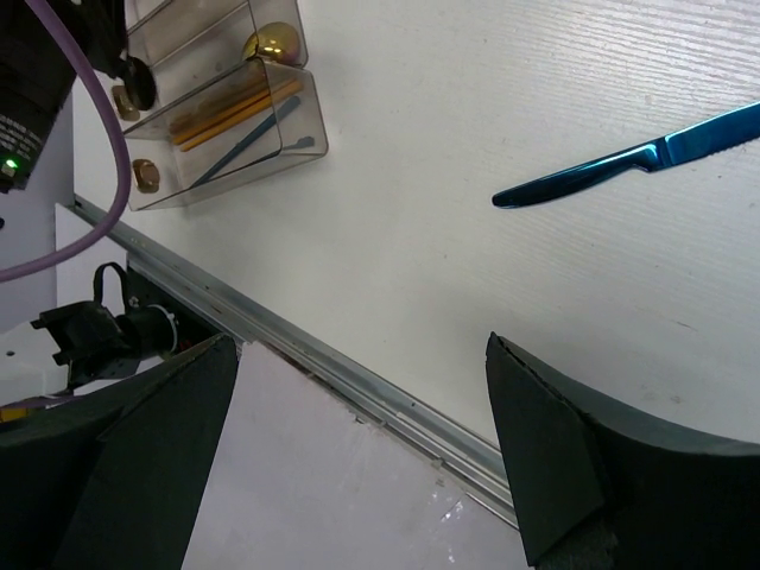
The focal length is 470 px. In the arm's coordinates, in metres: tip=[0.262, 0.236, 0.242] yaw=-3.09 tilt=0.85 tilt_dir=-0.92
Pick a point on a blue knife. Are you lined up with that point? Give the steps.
Blue knife: pixel (629, 160)
Going straight down, the gripper lands at: (544, 258)
Gap right in the image: about 0.049 m
Gap up in the image: about 0.068 m
Image right, in the arm's axes = (cos(yaw), sin(yaw)) = (cos(-3.09), sin(-3.09)) = (-0.999, -0.052)
Image up, in the arm's axes = (-sin(yaw), cos(yaw)) = (0.052, -0.999)
Move = gap right * image right + gap up * image up = 0.049 * (-0.999, -0.052) + 0.068 * (0.052, -0.999) = (-0.045, -0.070) m
Goal = tip + move = (0.262, 0.236) + (-0.045, -0.070) = (0.217, 0.166) m
Length of the move = sqrt((-0.045)^2 + (-0.070)^2) = 0.083 m
Lined up (within 0.02 m)? 0.083 >= 0.02, so no
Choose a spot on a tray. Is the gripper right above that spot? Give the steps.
Tray: pixel (226, 131)
Going straight down, the gripper lands at: (544, 258)
Gap right in the image: about -0.329 m
Gap up in the image: about 0.107 m
Image right, in the arm's axes = (cos(yaw), sin(yaw)) = (cos(-3.09), sin(-3.09)) = (-0.999, -0.052)
Image up, in the arm's axes = (-sin(yaw), cos(yaw)) = (0.052, -0.999)
Move = gap right * image right + gap up * image up = -0.329 * (-0.999, -0.052) + 0.107 * (0.052, -0.999) = (0.334, -0.090) m
Goal = tip + move = (0.262, 0.236) + (0.334, -0.090) = (0.596, 0.146) m
Length of the move = sqrt(0.334^2 + (-0.090)^2) = 0.346 m
Lined up (within 0.02 m)? 0.346 >= 0.02, so no
